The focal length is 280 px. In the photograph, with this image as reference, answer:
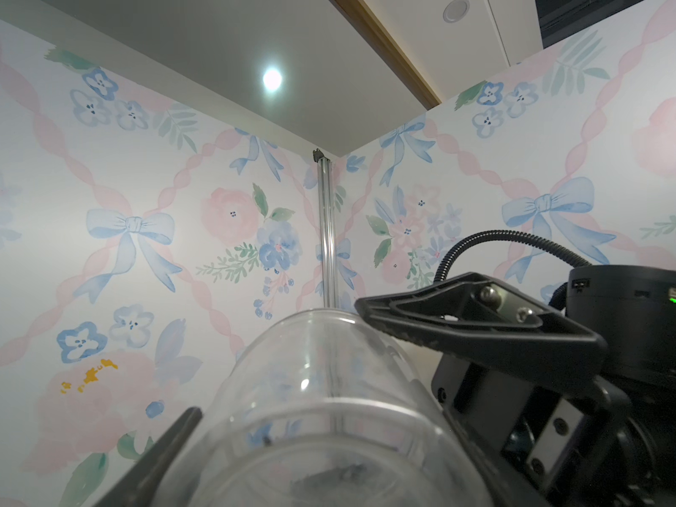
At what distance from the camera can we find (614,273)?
0.533ft

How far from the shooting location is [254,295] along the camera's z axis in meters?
0.70

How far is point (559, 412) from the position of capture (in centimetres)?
11.8

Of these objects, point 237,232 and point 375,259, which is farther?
point 375,259

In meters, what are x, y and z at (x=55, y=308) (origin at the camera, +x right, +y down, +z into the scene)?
(-0.447, 0.081, 0.433)

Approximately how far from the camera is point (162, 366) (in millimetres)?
532

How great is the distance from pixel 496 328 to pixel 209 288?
625mm

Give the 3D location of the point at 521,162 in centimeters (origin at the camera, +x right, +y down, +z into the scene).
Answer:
(37.5, -17.4, 59.5)

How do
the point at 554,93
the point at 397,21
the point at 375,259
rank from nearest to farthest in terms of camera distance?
the point at 554,93 < the point at 375,259 < the point at 397,21

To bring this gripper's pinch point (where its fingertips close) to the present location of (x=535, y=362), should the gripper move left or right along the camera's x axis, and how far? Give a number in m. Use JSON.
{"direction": "right", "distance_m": 0.068}

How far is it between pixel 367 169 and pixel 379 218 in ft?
0.49

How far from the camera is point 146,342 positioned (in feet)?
1.70

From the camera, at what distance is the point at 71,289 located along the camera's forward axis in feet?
1.48

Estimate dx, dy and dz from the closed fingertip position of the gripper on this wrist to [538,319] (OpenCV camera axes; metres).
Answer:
(0.080, -0.028, 0.016)

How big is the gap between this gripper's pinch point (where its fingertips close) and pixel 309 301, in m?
0.74

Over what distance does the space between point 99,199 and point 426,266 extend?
2.269ft

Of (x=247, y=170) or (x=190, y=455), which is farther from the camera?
(x=247, y=170)

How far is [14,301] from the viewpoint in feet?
1.31

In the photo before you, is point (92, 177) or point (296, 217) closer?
point (92, 177)

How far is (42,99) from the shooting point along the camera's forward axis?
457 mm

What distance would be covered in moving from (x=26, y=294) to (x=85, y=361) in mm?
128

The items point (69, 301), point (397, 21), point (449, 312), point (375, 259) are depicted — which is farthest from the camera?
point (397, 21)

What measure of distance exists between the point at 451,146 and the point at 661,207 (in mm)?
372

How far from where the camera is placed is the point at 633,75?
1.638ft

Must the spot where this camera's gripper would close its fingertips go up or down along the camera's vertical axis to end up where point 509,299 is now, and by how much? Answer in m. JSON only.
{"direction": "up", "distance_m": 0.033}

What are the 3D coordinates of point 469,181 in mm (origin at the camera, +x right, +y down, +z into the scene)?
(300, -152, 659)

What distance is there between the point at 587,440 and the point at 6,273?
0.65m
